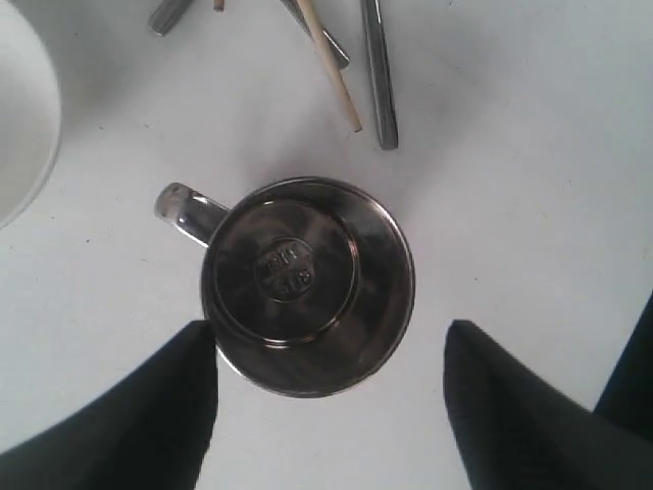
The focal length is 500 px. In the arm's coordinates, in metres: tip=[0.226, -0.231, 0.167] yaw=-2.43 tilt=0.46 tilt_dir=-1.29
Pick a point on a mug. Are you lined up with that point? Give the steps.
Mug: pixel (309, 270)
Spot straight below the gripper: (273, 300)
Error right in the picture ≈ 0.019 m
Error up in the picture ≈ 0.016 m
Picture right, in the arm's axes = (cos(yaw), sin(yaw)) = (cos(-2.43), sin(-2.43)) = (-0.757, -0.653)
Picture up, in the arm's axes = (-sin(yaw), cos(yaw)) = (0.653, -0.757)
Move = error right × picture right + error up × picture up = 0.019 × (-0.757, -0.653) + 0.016 × (0.653, -0.757) = (-0.004, -0.025) m
Goal = tip + move = (0.226, -0.231) + (-0.004, -0.025) = (0.222, -0.256) m
Distance to move = √((-0.004)² + (-0.025)²) = 0.025 m
Lined up (within 0.02 m)? 0.025 ≥ 0.02, so no
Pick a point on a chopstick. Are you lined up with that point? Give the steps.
Chopstick: pixel (341, 91)
Spot straight below the gripper: (273, 300)
Error right in the picture ≈ 0.037 m
Error up in the picture ≈ 0.112 m
Picture right, in the arm's axes = (cos(yaw), sin(yaw)) = (cos(-2.43), sin(-2.43)) = (-0.757, -0.653)
Picture up, in the arm's axes = (-sin(yaw), cos(yaw)) = (0.653, -0.757)
Move = error right × picture right + error up × picture up = 0.037 × (-0.757, -0.653) + 0.112 × (0.653, -0.757) = (0.045, -0.109) m
Goal = tip + move = (0.226, -0.231) + (0.045, -0.109) = (0.271, -0.340) m
Distance to move = √(0.045² + (-0.109)²) = 0.118 m
Lined up (within 0.02 m)? 0.118 ≥ 0.02, so no
